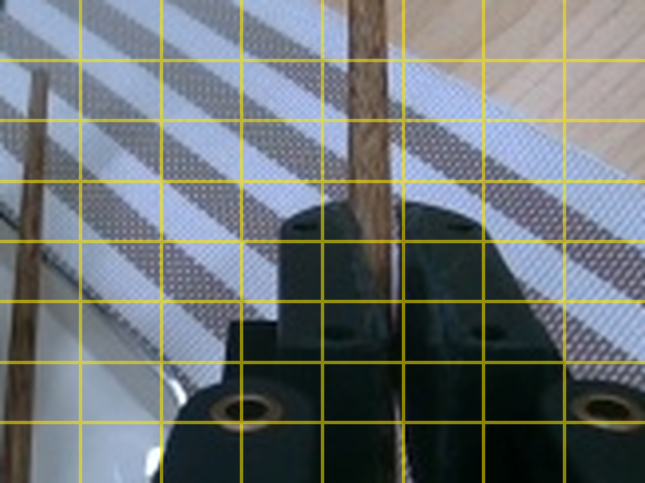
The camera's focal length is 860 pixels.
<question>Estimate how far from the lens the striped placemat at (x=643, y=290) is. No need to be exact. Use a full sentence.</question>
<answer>In camera coordinates, the striped placemat at (x=643, y=290) has a depth of 8 in.</answer>
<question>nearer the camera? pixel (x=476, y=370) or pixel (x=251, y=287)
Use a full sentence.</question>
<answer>Pixel (x=476, y=370) and pixel (x=251, y=287) differ in depth, and the closer of them is pixel (x=476, y=370).</answer>
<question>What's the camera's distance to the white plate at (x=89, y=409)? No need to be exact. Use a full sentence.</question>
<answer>In camera coordinates, the white plate at (x=89, y=409) has a depth of 8 in.</answer>
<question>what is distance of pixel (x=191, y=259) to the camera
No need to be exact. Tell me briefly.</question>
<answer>Judging by eye, pixel (x=191, y=259) is 9 in from the camera.</answer>
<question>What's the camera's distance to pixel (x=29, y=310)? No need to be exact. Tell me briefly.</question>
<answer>Judging by eye, pixel (x=29, y=310) is 8 in from the camera.</answer>
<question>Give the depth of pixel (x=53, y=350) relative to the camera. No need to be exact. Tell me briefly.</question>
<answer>In camera coordinates, pixel (x=53, y=350) has a depth of 8 in.</answer>
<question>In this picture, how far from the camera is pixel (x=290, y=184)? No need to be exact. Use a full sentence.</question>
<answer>From the viewpoint of this photo, pixel (x=290, y=184) is 9 in away.</answer>
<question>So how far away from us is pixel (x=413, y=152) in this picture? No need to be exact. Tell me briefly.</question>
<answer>The range from the camera to pixel (x=413, y=152) is 9 in.</answer>
